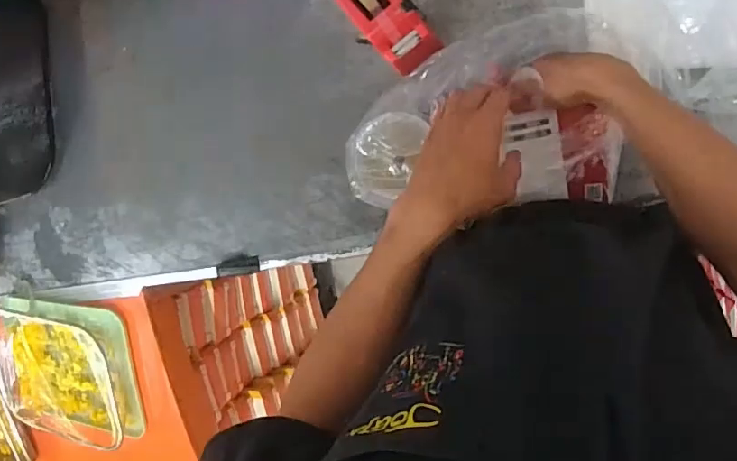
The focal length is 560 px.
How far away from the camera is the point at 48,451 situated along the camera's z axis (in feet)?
2.991

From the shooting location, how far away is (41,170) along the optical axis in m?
0.766

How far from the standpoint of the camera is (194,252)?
2.360 feet

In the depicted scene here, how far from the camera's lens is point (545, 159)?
508mm

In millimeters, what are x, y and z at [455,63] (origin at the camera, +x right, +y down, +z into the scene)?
(82, -161, 511)

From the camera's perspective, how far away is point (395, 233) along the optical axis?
1.392ft

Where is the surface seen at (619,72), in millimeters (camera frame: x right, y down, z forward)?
(214, -134, 426)

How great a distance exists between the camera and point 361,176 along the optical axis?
0.544 m

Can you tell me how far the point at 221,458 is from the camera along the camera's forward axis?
37.3 centimetres

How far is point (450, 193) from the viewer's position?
417 millimetres

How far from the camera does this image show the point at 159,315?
785 millimetres

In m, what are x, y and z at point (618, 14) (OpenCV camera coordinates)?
(0.275, -0.237, 0.535)
